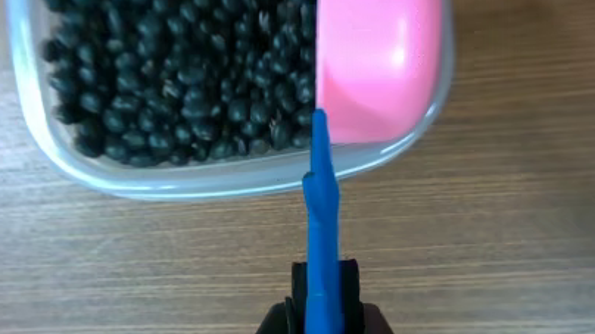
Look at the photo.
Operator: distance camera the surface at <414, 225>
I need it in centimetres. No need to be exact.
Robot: 24 centimetres
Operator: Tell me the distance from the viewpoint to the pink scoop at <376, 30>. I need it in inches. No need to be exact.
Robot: 5 inches
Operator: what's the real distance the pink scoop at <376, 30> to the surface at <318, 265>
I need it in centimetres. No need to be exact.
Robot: 8 centimetres
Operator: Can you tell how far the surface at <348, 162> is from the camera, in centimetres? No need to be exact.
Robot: 18 centimetres
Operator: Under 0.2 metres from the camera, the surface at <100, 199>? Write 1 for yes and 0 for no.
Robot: 0
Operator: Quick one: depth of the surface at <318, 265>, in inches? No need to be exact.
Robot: 3 inches
